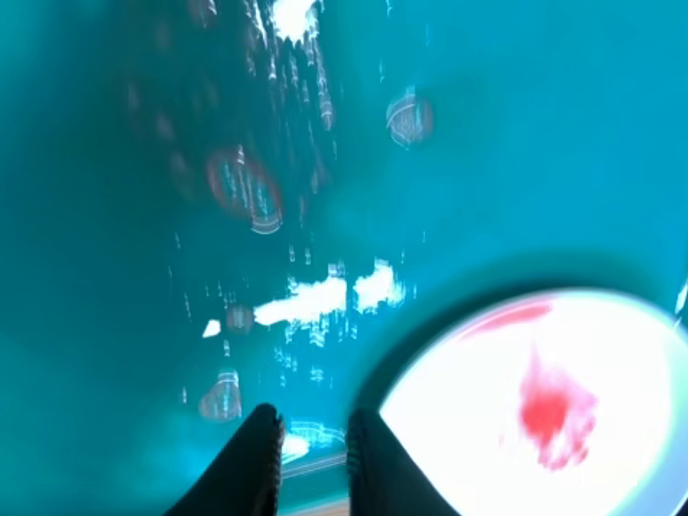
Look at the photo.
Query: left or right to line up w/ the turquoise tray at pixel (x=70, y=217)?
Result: Looks like left.
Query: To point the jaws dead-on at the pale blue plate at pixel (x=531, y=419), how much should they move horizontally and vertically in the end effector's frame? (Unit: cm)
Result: Move 12 cm to the right and 12 cm down.
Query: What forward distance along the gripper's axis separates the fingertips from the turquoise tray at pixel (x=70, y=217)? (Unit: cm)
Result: Estimated 10 cm.
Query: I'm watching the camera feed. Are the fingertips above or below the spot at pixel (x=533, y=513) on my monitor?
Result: The fingertips appear above the spot at pixel (x=533, y=513) in the frame.
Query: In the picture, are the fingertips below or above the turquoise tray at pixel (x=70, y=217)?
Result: The fingertips appear below the turquoise tray at pixel (x=70, y=217) in the picture.
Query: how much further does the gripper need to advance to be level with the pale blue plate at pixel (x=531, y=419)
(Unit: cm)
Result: Approx. 12 cm.
